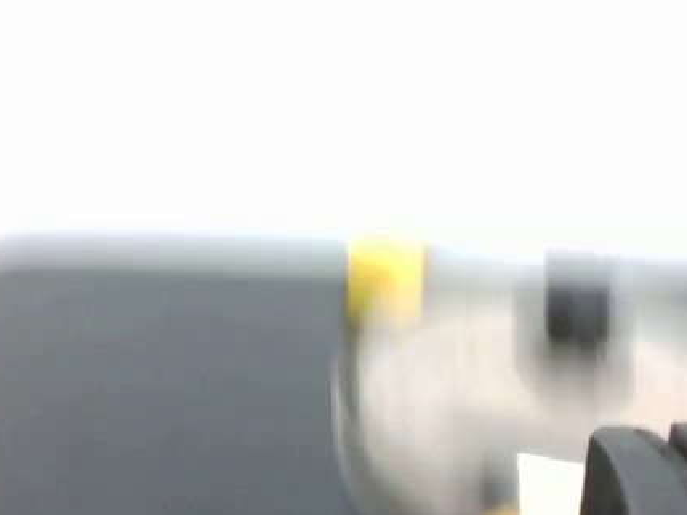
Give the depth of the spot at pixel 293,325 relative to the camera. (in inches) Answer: 22.9 inches
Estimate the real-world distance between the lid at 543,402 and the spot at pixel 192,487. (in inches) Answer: 7.9 inches
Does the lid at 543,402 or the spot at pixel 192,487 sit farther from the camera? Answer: The lid at 543,402
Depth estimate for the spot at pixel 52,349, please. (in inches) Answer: 20.3 inches
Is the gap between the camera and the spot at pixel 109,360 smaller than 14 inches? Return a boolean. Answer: False
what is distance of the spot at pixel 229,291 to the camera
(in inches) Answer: 24.1 inches
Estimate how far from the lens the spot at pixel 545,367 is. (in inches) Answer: 22.2 inches
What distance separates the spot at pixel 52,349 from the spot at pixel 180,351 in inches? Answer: 2.7 inches
